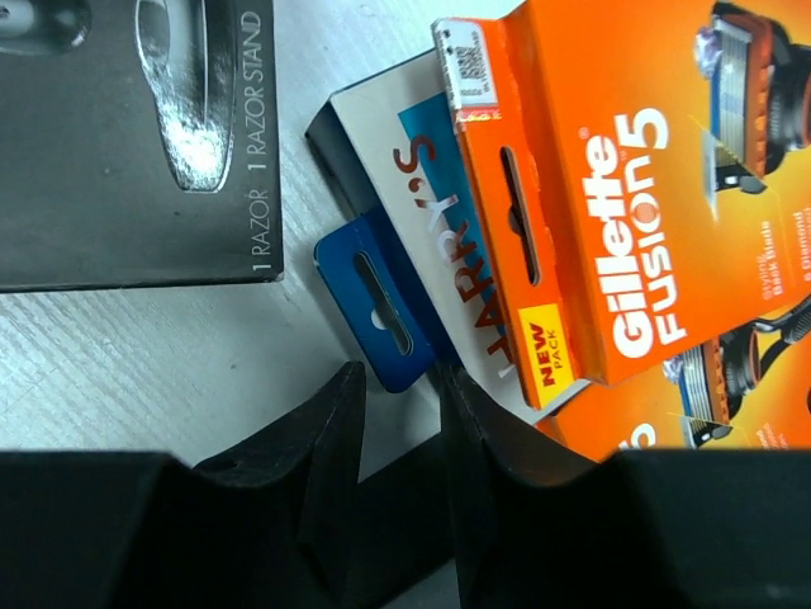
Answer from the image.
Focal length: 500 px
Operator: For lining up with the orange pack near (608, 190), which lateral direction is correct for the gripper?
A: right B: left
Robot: A
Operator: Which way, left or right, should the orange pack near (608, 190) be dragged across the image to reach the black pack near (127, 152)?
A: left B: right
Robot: A
